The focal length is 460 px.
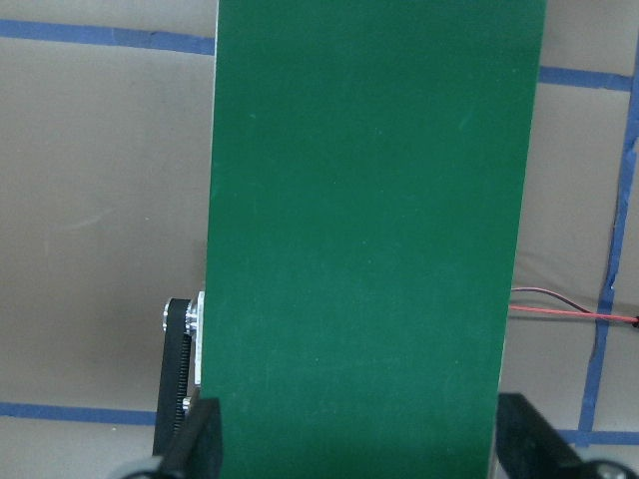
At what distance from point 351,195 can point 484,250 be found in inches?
2.74

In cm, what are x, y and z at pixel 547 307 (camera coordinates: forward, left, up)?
(30.6, -14.9, -4.5)

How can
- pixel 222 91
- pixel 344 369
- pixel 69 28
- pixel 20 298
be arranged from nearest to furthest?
pixel 222 91 → pixel 344 369 → pixel 69 28 → pixel 20 298

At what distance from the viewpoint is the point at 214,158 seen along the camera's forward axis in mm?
214

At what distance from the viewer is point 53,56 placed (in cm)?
27.4

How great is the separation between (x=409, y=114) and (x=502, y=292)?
97 mm

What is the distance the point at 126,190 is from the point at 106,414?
5.87 inches

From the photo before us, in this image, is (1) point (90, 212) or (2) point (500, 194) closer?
(2) point (500, 194)

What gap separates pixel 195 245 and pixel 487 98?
18.8 centimetres

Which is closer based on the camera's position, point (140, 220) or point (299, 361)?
point (299, 361)

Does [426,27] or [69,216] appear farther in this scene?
[69,216]

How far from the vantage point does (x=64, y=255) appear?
29.1 cm

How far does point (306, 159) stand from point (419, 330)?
0.10 m

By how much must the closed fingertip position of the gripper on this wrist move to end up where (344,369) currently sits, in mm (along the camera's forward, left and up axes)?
(71, 0, -7)

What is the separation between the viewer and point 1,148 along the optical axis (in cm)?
28.1

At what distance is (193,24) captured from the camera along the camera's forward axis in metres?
0.28

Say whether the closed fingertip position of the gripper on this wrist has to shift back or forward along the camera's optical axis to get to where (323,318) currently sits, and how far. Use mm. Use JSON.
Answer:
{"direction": "forward", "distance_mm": 67}

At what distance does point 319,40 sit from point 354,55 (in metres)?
0.02

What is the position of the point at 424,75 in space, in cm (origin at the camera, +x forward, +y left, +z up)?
(21.3, -4.7, 7.5)

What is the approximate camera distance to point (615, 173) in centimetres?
29.5

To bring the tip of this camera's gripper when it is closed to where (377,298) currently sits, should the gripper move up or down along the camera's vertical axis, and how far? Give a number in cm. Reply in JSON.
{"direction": "up", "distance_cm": 2.9}

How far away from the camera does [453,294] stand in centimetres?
22.7

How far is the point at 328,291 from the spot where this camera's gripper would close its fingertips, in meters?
0.07

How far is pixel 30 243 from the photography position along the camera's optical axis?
28.9 centimetres

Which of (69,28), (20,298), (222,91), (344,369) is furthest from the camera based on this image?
(20,298)

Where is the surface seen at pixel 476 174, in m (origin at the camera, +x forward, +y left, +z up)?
(0.219, -0.073, 0.031)

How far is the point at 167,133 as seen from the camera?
283 millimetres
